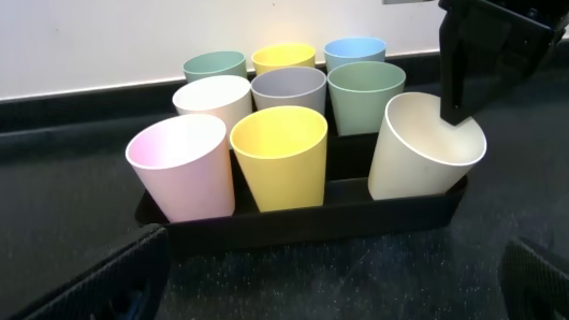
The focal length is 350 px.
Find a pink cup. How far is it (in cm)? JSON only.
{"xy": [177, 151], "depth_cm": 31.3}
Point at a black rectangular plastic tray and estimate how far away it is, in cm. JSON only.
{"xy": [351, 216], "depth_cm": 28.0}
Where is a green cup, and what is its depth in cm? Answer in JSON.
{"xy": [365, 82], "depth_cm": 41.5}
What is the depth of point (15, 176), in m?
0.415
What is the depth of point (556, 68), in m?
0.575
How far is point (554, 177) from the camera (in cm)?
34.3
